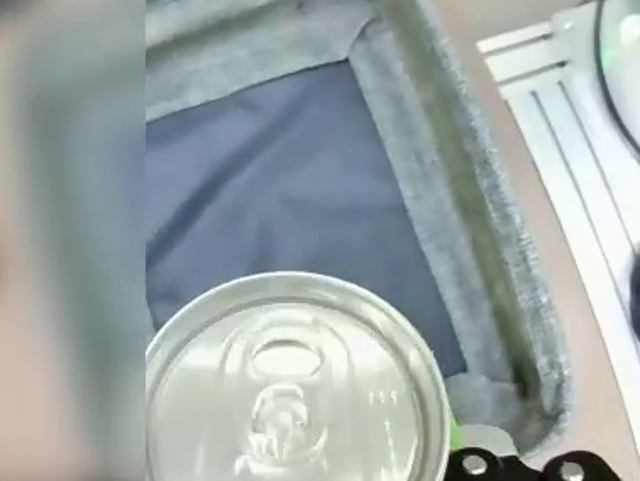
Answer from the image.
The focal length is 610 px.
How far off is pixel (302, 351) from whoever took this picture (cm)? Approx. 10.9 cm.
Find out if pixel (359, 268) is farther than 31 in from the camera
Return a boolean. False
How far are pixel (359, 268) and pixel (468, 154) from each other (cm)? Approx. 9.0 cm.
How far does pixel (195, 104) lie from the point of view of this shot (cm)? Approx. 35.8 cm.
